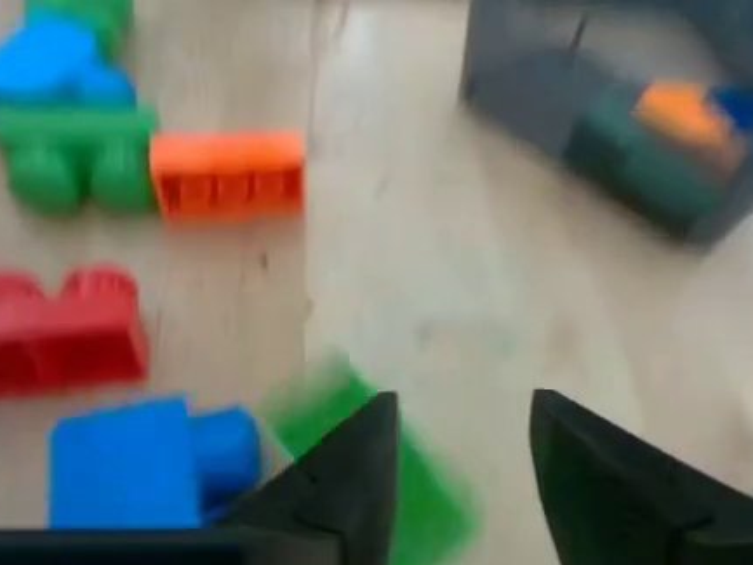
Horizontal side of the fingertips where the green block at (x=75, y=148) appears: left
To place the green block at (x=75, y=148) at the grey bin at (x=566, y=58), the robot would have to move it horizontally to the right in the image.
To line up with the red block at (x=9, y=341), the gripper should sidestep left.
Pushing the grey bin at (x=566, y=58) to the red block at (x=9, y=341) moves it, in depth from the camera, closer
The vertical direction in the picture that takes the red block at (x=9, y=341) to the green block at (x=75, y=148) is up.
